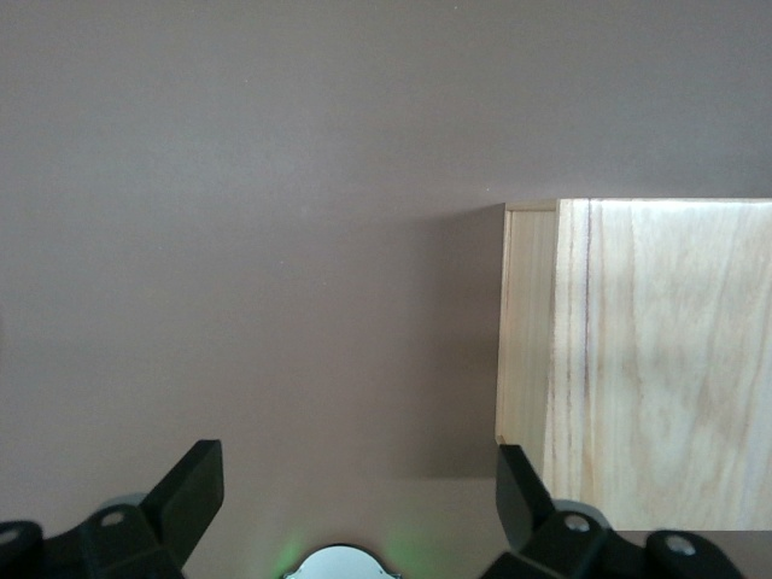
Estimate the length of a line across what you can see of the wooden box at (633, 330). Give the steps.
Real size ≈ 34.1 cm
Edge pixels: (633, 199), (633, 528)
Apparent size = 528 - 199 = 329 px
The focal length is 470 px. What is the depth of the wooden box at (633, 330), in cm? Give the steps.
Depth = focal length · real size / apparent size = 470 · 34.1 / 329 = 48.7 cm
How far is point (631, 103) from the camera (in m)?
0.616
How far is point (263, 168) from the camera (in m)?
0.629
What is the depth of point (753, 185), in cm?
63.4
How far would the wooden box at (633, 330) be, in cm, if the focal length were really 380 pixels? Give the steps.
Depth = focal length · real size / apparent size = 380 · 34.1 / 329 = 39.4 cm
